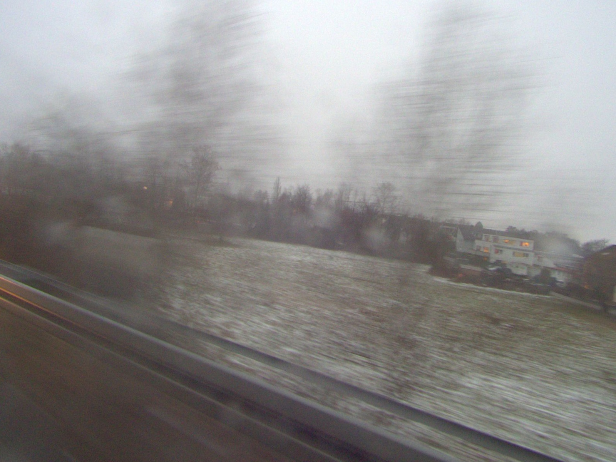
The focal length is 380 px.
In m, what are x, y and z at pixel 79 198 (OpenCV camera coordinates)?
(-5.92, -0.80, 10.25)

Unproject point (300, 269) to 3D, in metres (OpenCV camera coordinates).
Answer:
(-0.18, 0.91, 9.35)

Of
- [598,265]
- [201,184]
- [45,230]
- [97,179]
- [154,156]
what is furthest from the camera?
[598,265]

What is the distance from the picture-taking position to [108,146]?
11.9 meters

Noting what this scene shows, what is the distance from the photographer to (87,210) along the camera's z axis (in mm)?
12729

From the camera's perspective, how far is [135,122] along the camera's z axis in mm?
8736

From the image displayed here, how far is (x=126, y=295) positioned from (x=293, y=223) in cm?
600

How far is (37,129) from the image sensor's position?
11531mm

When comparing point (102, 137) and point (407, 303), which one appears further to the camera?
point (102, 137)

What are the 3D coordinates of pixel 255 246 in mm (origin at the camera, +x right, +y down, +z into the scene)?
(-1384, 416, 10318)

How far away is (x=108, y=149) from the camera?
1202 centimetres

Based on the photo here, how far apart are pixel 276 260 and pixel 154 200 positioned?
111 inches

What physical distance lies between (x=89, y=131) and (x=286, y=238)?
285 inches

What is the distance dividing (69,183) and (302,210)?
7.93 m

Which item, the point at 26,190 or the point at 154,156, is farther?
the point at 26,190

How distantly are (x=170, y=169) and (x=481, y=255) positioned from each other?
805 cm

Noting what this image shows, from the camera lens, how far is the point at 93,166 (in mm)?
10521

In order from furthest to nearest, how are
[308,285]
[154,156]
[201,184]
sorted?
[308,285] > [154,156] > [201,184]

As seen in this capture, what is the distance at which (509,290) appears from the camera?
818 centimetres

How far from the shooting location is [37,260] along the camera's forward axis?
12507 millimetres

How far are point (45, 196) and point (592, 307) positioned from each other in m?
66.2

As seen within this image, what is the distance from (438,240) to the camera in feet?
29.2

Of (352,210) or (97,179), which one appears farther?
(97,179)
